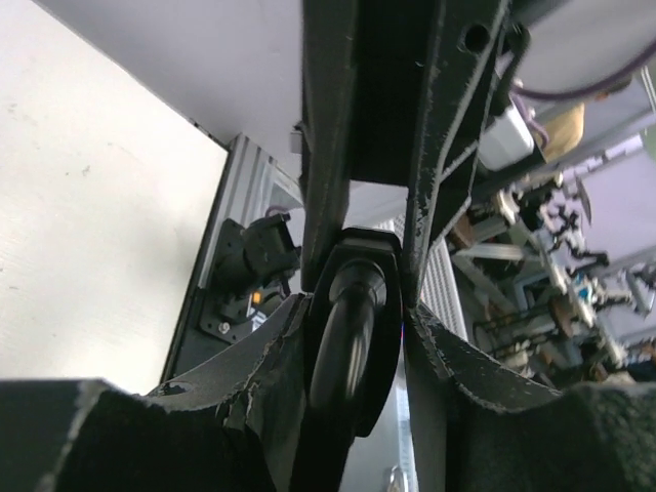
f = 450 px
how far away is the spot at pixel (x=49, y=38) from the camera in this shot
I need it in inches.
25.5 in
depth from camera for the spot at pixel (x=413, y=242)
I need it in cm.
14.0 cm
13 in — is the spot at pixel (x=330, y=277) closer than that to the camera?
yes
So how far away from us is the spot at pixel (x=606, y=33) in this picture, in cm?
58.8 cm
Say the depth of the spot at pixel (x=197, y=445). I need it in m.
0.051 m
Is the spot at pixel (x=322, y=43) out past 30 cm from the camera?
no
